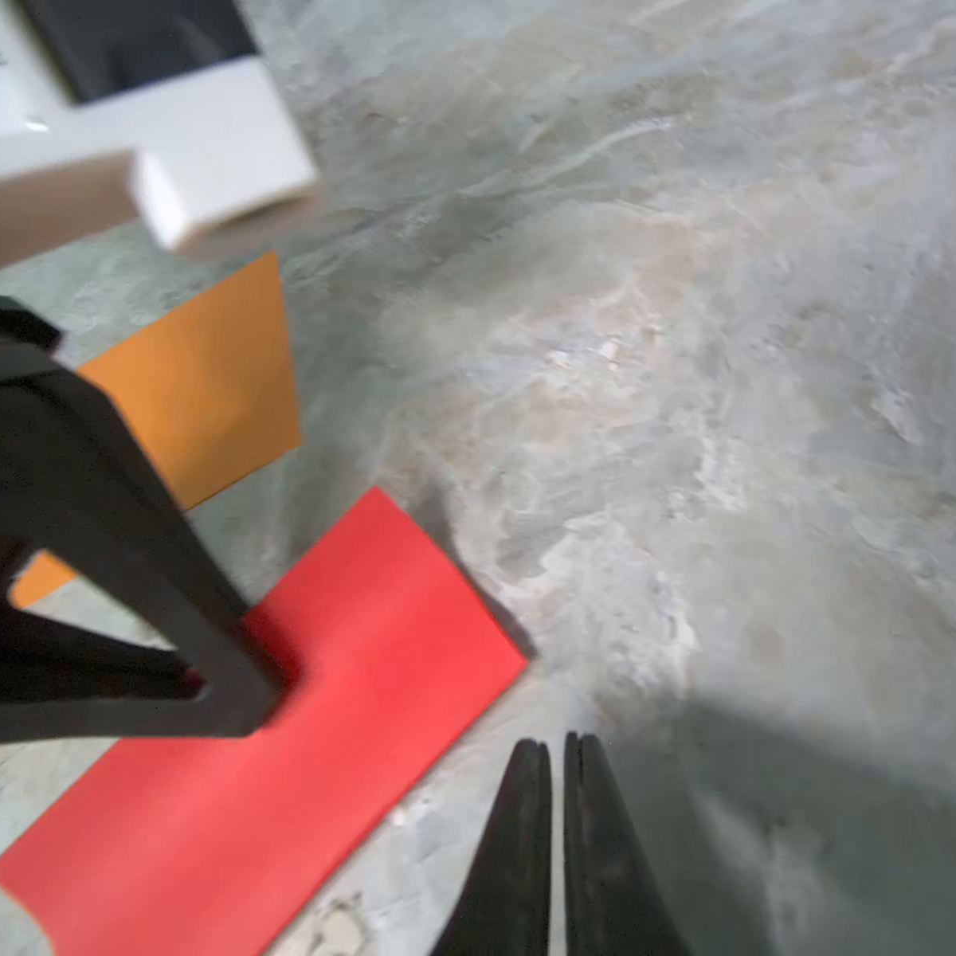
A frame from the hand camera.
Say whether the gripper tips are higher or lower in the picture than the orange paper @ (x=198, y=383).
lower
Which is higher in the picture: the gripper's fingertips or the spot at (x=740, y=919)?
the gripper's fingertips
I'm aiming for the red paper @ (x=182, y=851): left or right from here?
left
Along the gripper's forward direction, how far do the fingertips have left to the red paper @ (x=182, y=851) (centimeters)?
0.8cm
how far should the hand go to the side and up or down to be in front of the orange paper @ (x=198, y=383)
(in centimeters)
left by 13.4cm, up by 2.4cm
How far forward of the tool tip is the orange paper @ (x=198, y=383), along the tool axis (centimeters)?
13.4cm
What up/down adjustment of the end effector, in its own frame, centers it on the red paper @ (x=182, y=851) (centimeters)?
down by 3.5cm
